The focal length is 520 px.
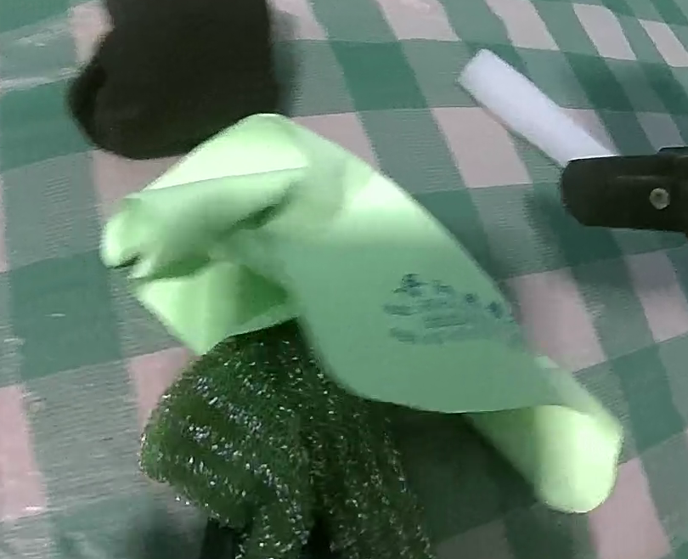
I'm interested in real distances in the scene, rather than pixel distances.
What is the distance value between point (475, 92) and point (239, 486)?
0.159 metres

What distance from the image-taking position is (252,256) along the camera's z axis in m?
0.117

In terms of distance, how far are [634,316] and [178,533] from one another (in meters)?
0.159

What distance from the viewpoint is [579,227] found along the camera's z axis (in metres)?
0.172

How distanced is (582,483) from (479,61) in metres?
0.146

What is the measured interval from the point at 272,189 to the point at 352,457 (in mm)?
63

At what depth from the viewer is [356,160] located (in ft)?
0.449

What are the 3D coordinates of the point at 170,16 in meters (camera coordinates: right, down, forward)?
(-0.039, -0.068, 0.113)

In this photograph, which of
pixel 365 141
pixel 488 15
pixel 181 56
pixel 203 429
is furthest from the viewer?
pixel 488 15

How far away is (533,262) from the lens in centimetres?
16.1

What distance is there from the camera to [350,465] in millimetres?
107

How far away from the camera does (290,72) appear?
165 millimetres

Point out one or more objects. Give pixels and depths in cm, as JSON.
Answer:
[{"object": "black soft cloth", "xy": [177, 54], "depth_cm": 11.7}, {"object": "dark green glittery scrubbing cloth", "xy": [262, 435], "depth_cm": 9.7}, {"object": "light green cloth", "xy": [347, 284], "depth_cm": 11.8}]

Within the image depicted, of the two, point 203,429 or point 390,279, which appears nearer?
point 203,429

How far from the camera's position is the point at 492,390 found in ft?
0.341

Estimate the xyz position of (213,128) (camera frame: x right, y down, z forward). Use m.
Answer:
(-0.034, -0.042, 0.136)

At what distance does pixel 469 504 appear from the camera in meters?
0.123

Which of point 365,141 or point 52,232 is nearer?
point 52,232
